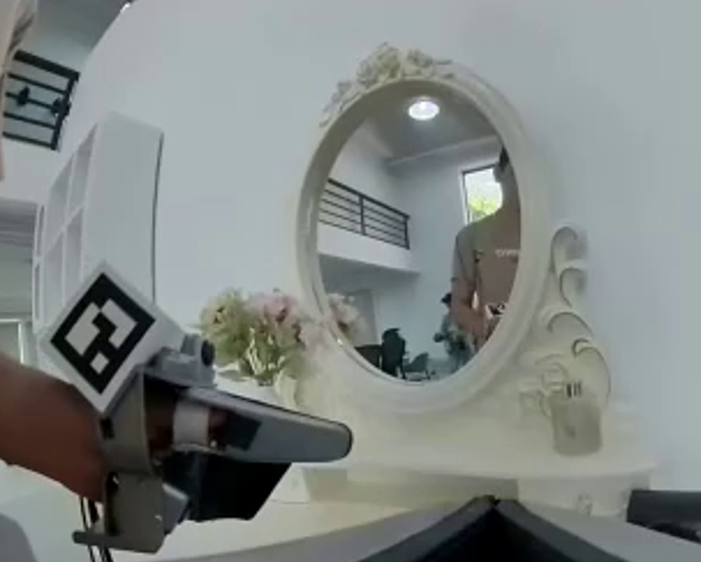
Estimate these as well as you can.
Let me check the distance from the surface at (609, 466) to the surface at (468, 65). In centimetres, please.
71.9 cm
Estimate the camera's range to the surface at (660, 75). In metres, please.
0.411 m
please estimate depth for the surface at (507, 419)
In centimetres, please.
47.6 cm
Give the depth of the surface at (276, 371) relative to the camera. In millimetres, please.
686 mm
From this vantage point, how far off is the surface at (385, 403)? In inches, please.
24.1 in
